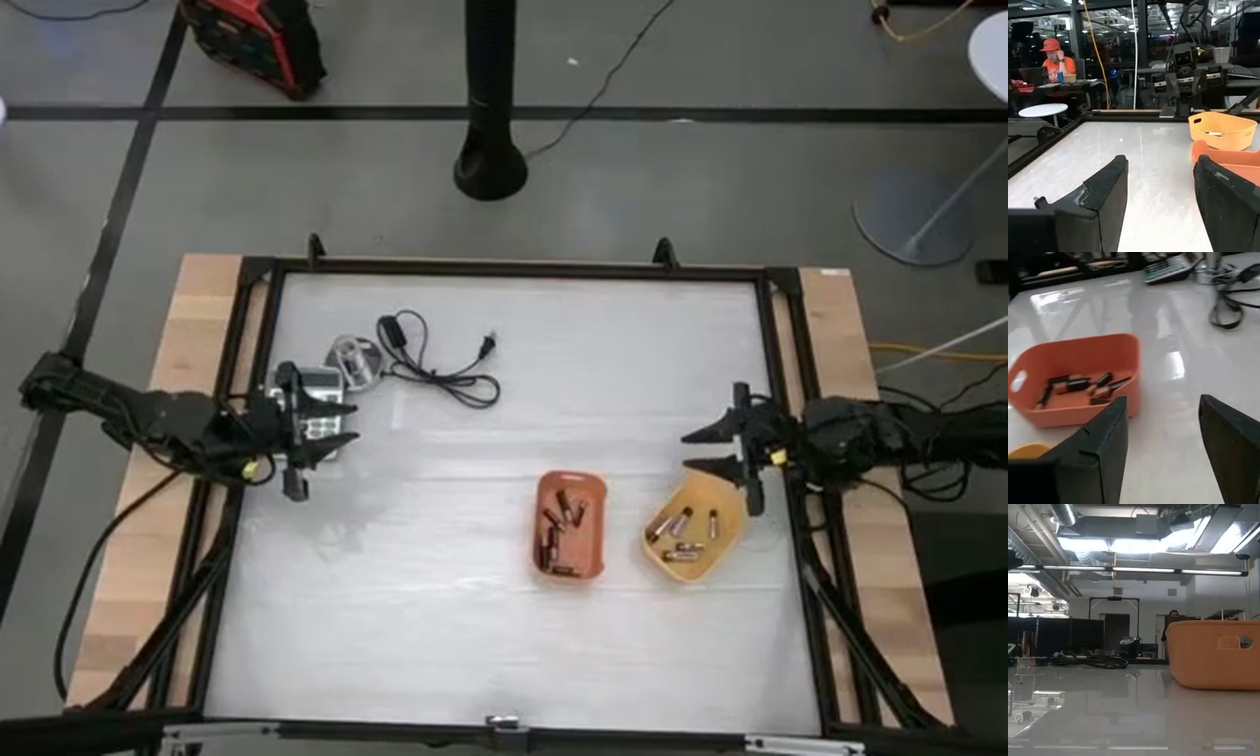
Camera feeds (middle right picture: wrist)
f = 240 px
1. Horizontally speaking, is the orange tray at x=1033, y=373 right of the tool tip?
no
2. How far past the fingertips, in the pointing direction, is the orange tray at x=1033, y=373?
194 millimetres
